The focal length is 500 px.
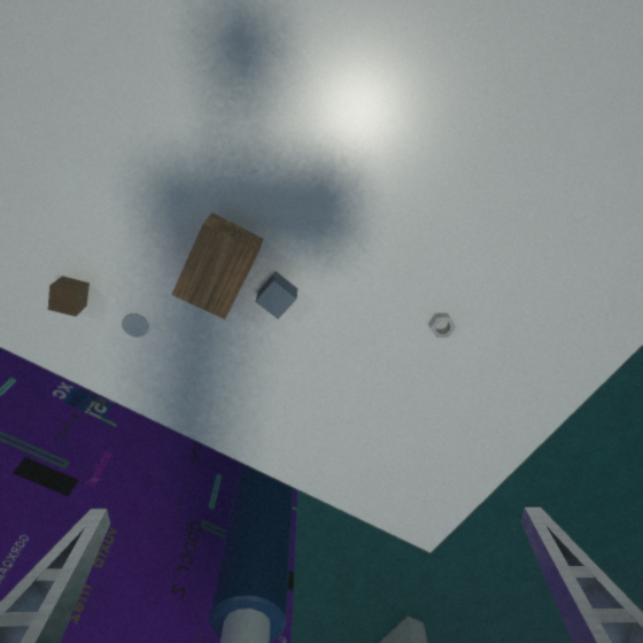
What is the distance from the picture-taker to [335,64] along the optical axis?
0.359 metres

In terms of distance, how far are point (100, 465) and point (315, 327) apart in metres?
0.563

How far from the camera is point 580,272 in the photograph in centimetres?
42.7

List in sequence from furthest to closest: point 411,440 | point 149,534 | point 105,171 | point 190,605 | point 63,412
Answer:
point 63,412 > point 149,534 > point 190,605 > point 411,440 > point 105,171

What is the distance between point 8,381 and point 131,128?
66.0cm

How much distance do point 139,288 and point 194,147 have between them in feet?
0.424

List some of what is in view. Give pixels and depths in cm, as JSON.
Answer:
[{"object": "nut", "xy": [444, 331], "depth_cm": 44.3}, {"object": "block", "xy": [217, 265], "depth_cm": 38.2}, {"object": "coin", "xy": [134, 325], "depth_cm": 44.1}]

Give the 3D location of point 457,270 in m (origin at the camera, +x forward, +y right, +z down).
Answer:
(0.425, 0.116, -0.043)

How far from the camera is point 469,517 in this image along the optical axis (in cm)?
149.5

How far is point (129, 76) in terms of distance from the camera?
36.1 centimetres

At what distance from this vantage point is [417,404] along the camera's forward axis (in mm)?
482

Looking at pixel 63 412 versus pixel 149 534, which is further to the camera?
pixel 63 412

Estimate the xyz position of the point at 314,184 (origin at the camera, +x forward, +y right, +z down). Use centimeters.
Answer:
(39.4, -0.6, -10.8)

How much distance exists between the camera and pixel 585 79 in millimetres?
365

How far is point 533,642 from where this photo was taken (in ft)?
5.730

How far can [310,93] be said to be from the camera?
0.367 m

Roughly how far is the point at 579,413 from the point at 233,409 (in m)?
1.169

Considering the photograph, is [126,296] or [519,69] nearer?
[519,69]
